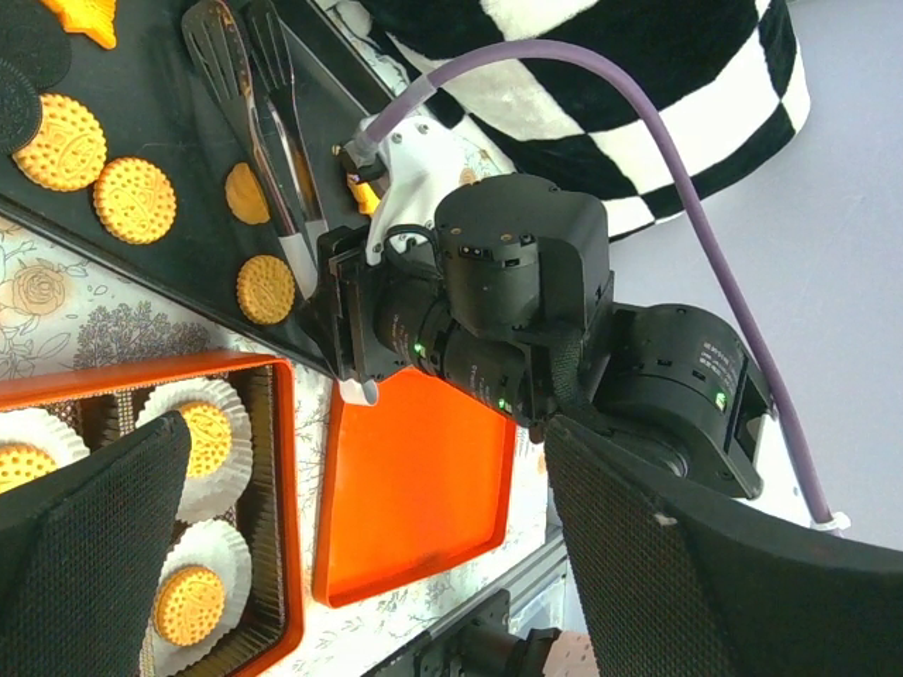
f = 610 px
In a top-to-bottom list of what's in the photo, would the small orange cookie located at (188, 610) be placed after the round cookie located at (59, 161)? Answer in JSON.
Answer:
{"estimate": "yes"}
If a hand at the photo's centre reaches for the small orange cookie located at (188, 610), does it go left or right? Answer in JSON.
Answer:
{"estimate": "left"}
Would the small orange cookie located at (188, 610) have a smaller row number than the round cookie located at (59, 161) in an image array where row 0 is the top? Answer in JSON.
Answer:
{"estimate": "no"}
